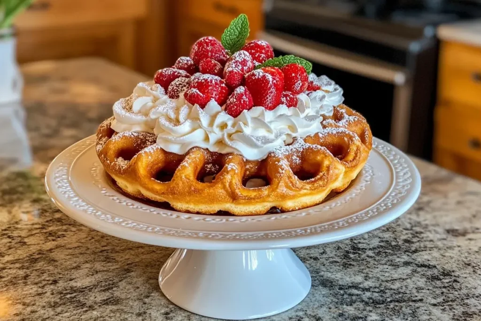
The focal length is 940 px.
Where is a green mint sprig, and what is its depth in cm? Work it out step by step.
Position in the image: (285, 61)
Opposite edges: (256, 66), (312, 63)
Size in pixels = √((312 - 256)² + (66 - 63)²) = 56 px
True size ≈ 4.1 cm
Depth = focal length · true size / size in pixels = 940 · 4.1 / 56 = 68.8 cm
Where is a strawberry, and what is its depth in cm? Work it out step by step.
Position in the image: (206, 90)
Opposite edges: (183, 93), (228, 89)
Size in pixels = √((228 - 183)² + (93 - 89)²) = 45 px
True size ≈ 3.1 cm
Depth = focal length · true size / size in pixels = 940 · 3.1 / 45 = 64.8 cm
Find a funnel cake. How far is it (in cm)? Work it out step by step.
Position in the image: (235, 134)
Opposite edges: (98, 136), (369, 132)
Size in pixels = √((369 - 98)² + (136 - 132)²) = 271 px
True size ≈ 18.8 cm
Depth = focal length · true size / size in pixels = 940 · 18.8 / 271 = 65.2 cm
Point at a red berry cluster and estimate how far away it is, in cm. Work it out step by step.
Position in the image: (233, 77)
Opposite edges: (157, 73), (320, 87)
Size in pixels = √((320 - 157)² + (87 - 73)²) = 164 px
True size ≈ 11.6 cm
Depth = focal length · true size / size in pixels = 940 · 11.6 / 164 = 66.5 cm
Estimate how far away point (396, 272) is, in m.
0.68
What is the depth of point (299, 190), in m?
0.62
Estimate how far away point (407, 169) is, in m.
0.67
